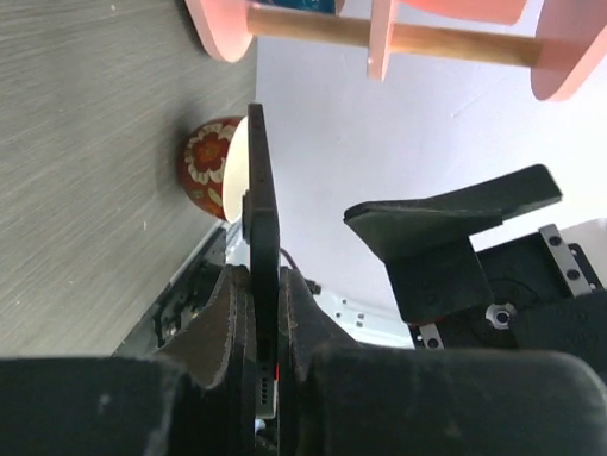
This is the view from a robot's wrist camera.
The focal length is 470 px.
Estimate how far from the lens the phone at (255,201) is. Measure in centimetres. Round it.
Close to 13 centimetres.
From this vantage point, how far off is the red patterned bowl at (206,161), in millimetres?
It's 451 millimetres away.
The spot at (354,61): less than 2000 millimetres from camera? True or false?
true
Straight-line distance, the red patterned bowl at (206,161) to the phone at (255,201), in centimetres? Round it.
~34 centimetres
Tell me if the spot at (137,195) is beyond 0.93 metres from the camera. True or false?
false
